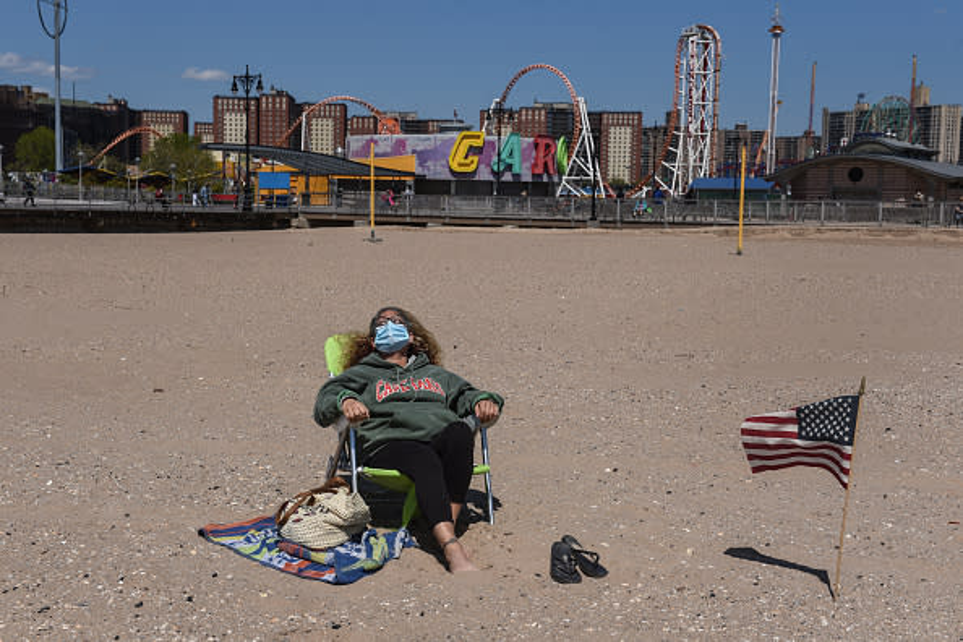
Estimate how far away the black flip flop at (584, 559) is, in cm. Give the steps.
Edges: (566, 534), (602, 578)
Real span ≈ 26.1 cm
Span in pixels = √((602 - 566)² + (578 - 534)²) = 57 px
Focal length ≈ 970 px
Distance from the camera = focal length × real span / span in pixels = 970 × 26.1 / 57 = 444.2 cm
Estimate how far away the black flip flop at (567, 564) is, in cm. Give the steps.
Edges: (555, 541), (569, 584)
Real span ≈ 20.6 cm
Span in pixels = √((569 - 555)² + (584 - 541)²) = 45 px
Distance from the camera = focal length × real span / span in pixels = 970 × 20.6 / 45 = 444.0 cm
